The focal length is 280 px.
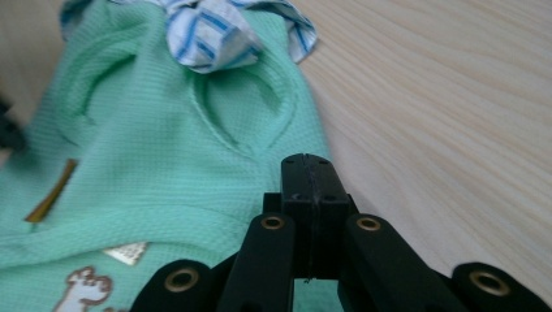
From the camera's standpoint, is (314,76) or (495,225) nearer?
(495,225)

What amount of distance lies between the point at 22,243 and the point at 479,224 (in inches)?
7.88

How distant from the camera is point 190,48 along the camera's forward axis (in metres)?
0.142

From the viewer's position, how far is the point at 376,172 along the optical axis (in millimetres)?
133

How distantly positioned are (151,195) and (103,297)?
48mm

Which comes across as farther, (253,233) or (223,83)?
(223,83)

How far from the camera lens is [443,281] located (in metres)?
0.050

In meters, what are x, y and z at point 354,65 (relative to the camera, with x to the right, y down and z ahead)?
(0.046, -0.053, 0.165)

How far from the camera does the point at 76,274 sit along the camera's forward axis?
0.120 meters

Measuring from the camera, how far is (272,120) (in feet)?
0.439

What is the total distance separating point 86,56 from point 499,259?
0.227 metres

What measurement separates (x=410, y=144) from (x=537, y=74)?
3.42 inches

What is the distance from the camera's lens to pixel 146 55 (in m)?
0.145

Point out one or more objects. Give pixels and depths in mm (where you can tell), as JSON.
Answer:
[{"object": "cloth", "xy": [163, 161], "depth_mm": 117}, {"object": "striped collar", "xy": [215, 33]}]

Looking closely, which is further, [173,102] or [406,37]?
[406,37]

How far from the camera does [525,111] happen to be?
14.4 cm

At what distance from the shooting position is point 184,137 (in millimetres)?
121

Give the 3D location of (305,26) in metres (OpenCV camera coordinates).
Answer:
(0.018, -0.079, 0.172)
